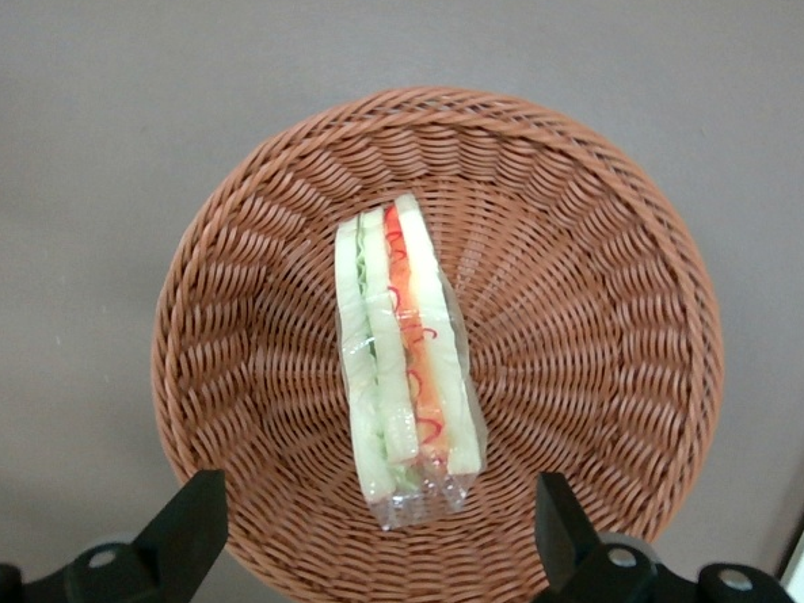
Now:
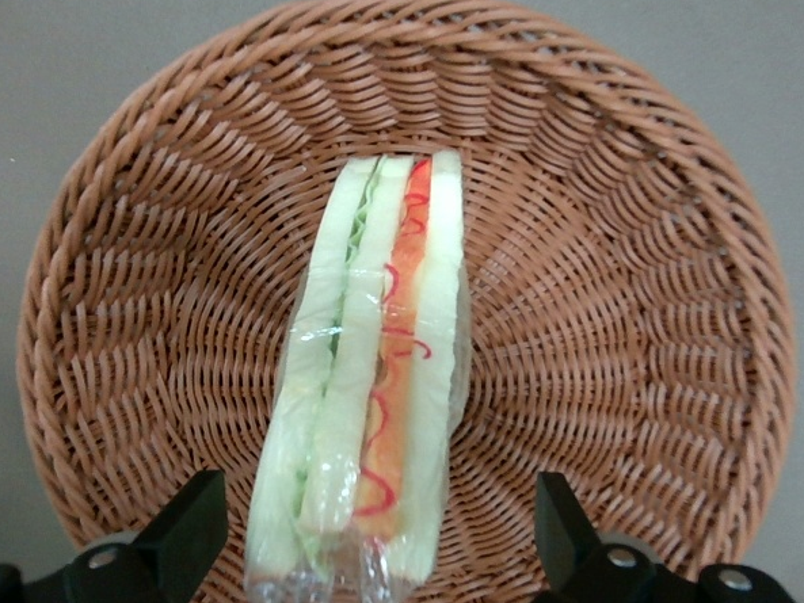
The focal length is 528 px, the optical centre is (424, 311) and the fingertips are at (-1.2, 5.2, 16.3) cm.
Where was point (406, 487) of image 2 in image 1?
[447, 417]
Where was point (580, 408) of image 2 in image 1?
[570, 385]
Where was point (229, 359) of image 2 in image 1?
[302, 396]
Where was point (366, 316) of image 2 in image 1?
[387, 324]
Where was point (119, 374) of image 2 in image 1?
[230, 433]
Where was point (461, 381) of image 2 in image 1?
[463, 345]
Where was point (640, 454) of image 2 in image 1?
[613, 422]
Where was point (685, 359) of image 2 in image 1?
[647, 342]
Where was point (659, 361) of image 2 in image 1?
[629, 346]
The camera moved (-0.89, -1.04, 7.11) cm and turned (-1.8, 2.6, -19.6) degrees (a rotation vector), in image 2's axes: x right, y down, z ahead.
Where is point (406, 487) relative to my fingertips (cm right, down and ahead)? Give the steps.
In image 1: (447, 417)
Lens distortion: small
With the camera's turn undone = (447, 417) rotated by (1.8, -2.6, 19.6) degrees = (390, 398)
Disparity in y = 398 - 487 = -89 px
Pixels from centre = 398 - 311 = 87 px
Depth = (focal length * move down - pixels from centre * move ahead) / disparity = (528 * (-1.04) - 87 * 7.11) / (-89) = (-549.12 - 618.57) / (-89) = -1167.69 / (-89) = 13.1 cm
Right of the camera = (x - centre x) * depth / focal length = (406 - 424) * 13.1 / 528 = -0.4 cm
Down from the camera = (y - centre y) * depth / focal length = (487 - 311) * 13.1 / 528 = 4.4 cm
From the fingertips = (right, down, depth) - fingertips = (-0.4, 4.4, 13.1) - (-1.2, 5.2, 16.3) = (0.8, -0.8, -3.2) cm
Would the fingertips close on that exact spot? maybe
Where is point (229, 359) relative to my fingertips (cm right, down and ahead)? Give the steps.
In image 1: (302, 396)
Lens distortion: small
With the camera's turn undone = (302, 396) rotated by (1.8, -2.6, 19.6) degrees = (258, 330)
Disparity in x = 258 - 229 = 29 px
Pixels from centre = 258 - 424 = -166 px
Depth = (focal length * move right - pixels from centre * move ahead) / disparity = (528 * (-0.89) - (-166) * 7.11) / 29 = (-469.92 - (-1180.26)) / 29 = 710.34 / 29 = 24.5 cm
Right of the camera = (x - centre x) * depth / focal length = (229 - 424) * 24.5 / 528 = -9.0 cm
Down from the camera = (y - centre y) * depth / focal length = (359 - 311) * 24.5 / 528 = 2.2 cm
From the fingertips = (right, down, depth) - fingertips = (-9.0, 2.2, 24.5) - (-1.2, 5.2, 16.3) = (-7.8, -3.0, 8.2) cm
Would the fingertips close on that exact spot? no
